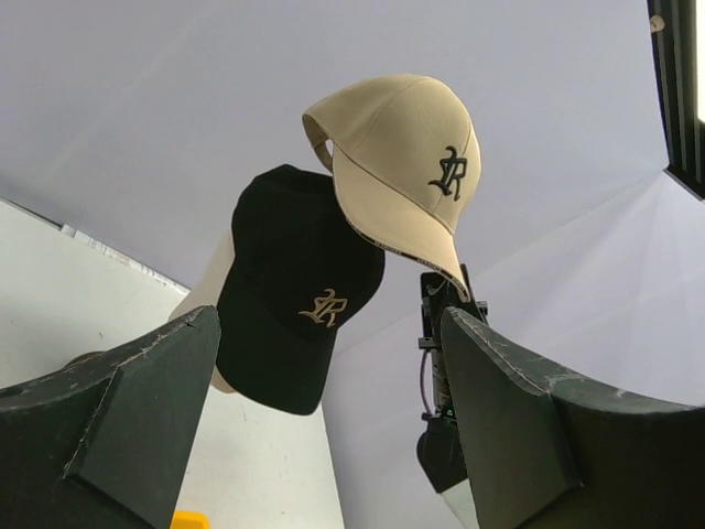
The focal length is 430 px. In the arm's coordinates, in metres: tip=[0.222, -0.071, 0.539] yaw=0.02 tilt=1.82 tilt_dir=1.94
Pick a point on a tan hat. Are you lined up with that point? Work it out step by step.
Tan hat: pixel (408, 154)
Where the gripper would land if lowered vertically: left of the picture
Error right in the picture ≈ 0.034 m
Error up in the picture ≈ 0.260 m
Picture right, in the arm's axes = (cos(yaw), sin(yaw)) = (cos(0.02), sin(0.02)) = (1.000, 0.020)
Picture up, in the arm's axes = (-sin(yaw), cos(yaw)) = (-0.020, 1.000)
Move = error right × picture right + error up × picture up = 0.034 × (1.000, 0.020) + 0.260 × (-0.020, 1.000) = (0.029, 0.261) m
Goal = tip + move = (0.222, -0.071) + (0.029, 0.261) = (0.251, 0.190) m
Length of the move = √(0.029² + 0.261²) = 0.263 m
Lined up (within 0.02 m)? 0.263 ≥ 0.02, so no
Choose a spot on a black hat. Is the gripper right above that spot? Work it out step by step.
Black hat: pixel (297, 298)
Where the gripper would land if lowered vertically: left of the picture
Error right in the picture ≈ 0.080 m
Error up in the picture ≈ 0.238 m
Picture right, in the arm's axes = (cos(yaw), sin(yaw)) = (cos(0.02), sin(0.02)) = (1.000, 0.020)
Picture up, in the arm's axes = (-sin(yaw), cos(yaw)) = (-0.020, 1.000)
Move = error right × picture right + error up × picture up = 0.080 × (1.000, 0.020) + 0.238 × (-0.020, 1.000) = (0.075, 0.240) m
Goal = tip + move = (0.222, -0.071) + (0.075, 0.240) = (0.297, 0.169) m
Length of the move = √(0.075² + 0.240²) = 0.251 m
Lined up (within 0.02 m)? 0.251 ≥ 0.02, so no
